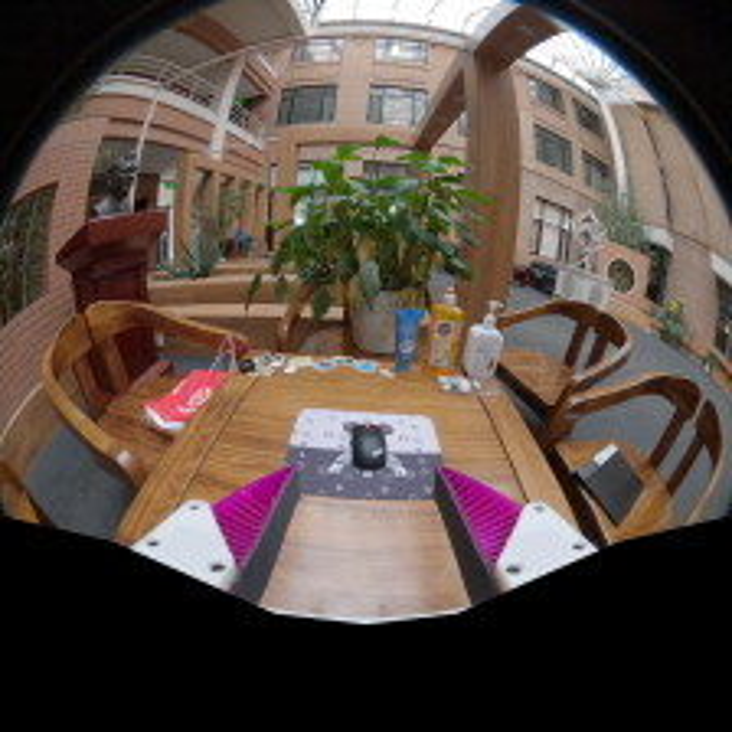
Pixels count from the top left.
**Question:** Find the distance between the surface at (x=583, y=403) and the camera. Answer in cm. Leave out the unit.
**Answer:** 67.0

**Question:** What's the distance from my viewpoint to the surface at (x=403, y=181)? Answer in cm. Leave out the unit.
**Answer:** 85.1

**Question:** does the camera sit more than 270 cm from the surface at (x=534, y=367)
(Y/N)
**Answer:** N

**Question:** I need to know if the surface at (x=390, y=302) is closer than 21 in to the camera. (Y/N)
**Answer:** N

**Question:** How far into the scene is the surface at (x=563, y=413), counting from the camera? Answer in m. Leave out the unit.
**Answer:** 0.697

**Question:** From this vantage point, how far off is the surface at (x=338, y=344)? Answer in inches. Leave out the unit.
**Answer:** 51.2

